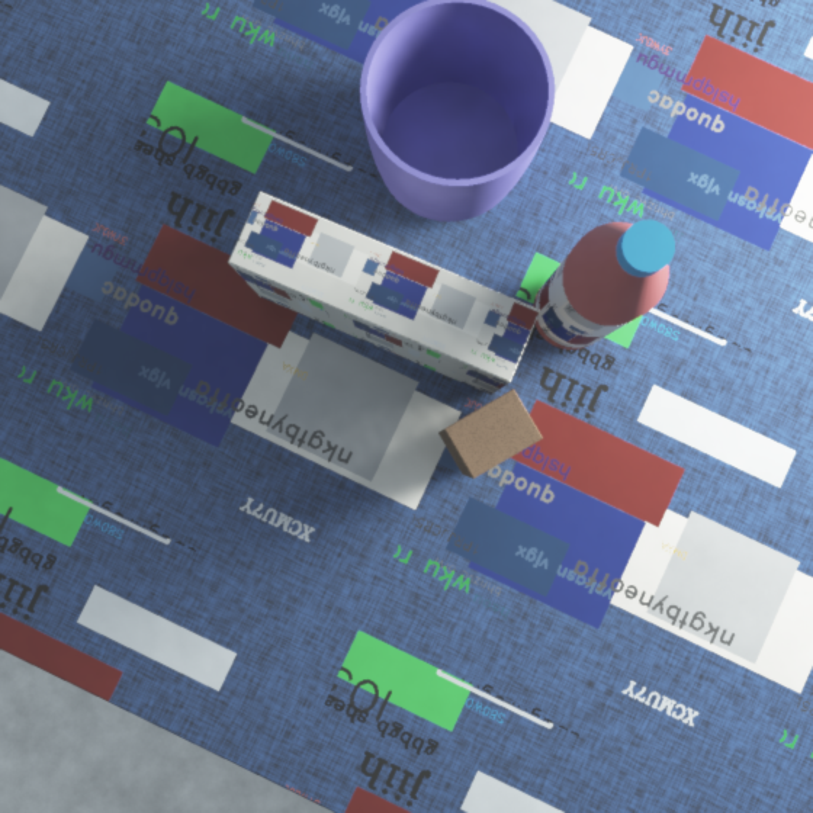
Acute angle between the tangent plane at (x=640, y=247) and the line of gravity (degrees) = 90
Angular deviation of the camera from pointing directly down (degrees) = 3
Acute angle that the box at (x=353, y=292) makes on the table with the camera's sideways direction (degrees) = 23
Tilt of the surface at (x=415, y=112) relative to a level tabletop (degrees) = 0
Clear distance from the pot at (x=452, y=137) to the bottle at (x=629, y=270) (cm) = 7
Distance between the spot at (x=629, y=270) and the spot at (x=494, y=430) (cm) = 14
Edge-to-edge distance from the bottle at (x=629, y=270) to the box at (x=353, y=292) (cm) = 2
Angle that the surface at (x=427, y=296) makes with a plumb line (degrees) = 90
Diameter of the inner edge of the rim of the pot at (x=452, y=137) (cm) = 13
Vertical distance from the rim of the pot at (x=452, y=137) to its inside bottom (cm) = 10
